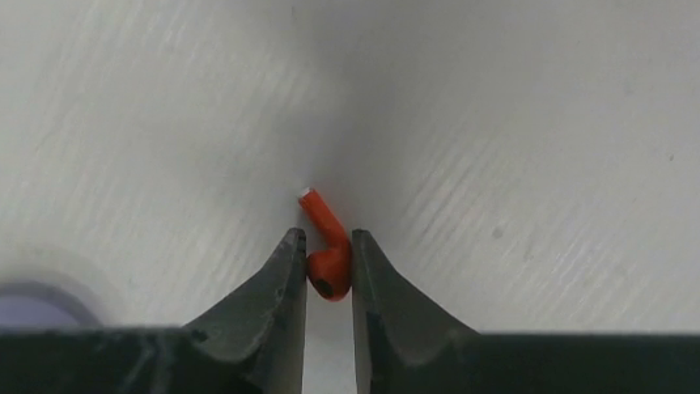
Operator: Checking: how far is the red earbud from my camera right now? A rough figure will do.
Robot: 14 centimeters
